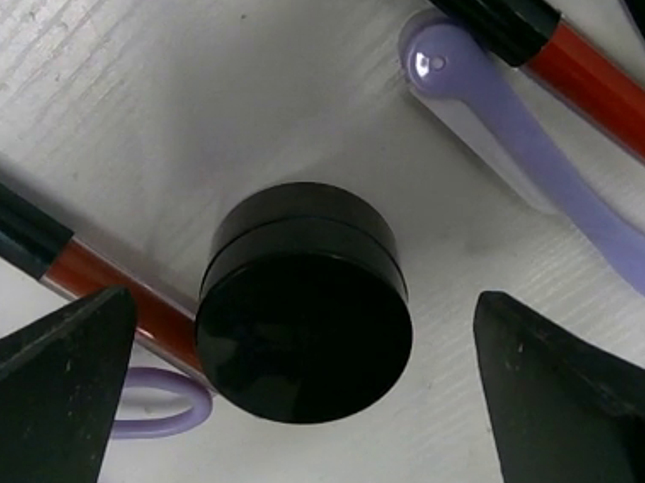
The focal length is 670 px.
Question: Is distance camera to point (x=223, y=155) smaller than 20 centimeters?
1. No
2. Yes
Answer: 2

